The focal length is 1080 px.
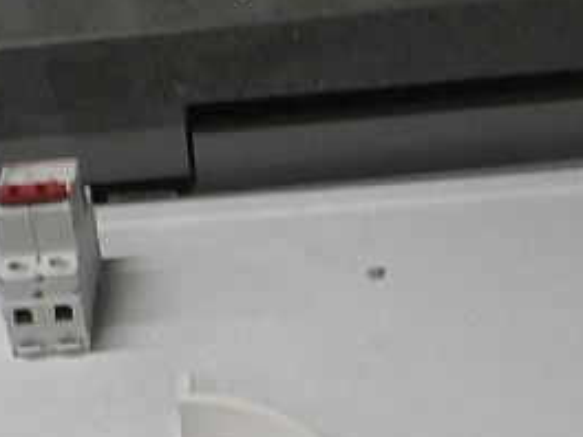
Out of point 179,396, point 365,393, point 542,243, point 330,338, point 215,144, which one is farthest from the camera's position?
point 215,144

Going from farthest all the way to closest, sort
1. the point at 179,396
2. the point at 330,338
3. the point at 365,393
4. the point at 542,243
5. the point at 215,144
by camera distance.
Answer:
the point at 215,144, the point at 542,243, the point at 330,338, the point at 365,393, the point at 179,396

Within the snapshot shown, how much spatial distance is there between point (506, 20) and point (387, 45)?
55 mm

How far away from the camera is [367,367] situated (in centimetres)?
45.1

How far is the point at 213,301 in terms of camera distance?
497mm

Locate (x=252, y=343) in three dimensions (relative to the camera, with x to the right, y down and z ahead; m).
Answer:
(-0.016, 0.054, 0.469)

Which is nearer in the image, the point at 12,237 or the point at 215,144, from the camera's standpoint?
the point at 12,237

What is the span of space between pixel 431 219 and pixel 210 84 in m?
0.128

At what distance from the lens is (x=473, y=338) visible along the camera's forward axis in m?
0.466

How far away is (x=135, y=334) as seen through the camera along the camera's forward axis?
47.7 centimetres

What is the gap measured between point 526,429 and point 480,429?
0.053ft

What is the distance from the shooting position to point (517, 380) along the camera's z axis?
44.0 centimetres

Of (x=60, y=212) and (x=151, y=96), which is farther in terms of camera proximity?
(x=151, y=96)

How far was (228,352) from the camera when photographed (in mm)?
464

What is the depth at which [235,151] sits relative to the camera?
580 mm

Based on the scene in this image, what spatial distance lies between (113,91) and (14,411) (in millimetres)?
179

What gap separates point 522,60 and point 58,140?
23.5cm

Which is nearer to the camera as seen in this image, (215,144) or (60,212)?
(60,212)

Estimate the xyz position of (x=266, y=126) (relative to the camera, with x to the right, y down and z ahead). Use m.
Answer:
(-0.014, -0.048, 0.576)

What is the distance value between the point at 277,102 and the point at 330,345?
167 mm

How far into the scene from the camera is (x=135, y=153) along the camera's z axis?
0.576m

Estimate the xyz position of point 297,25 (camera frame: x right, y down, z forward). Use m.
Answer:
(0.002, -0.092, 0.528)

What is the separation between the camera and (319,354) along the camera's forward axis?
460 millimetres
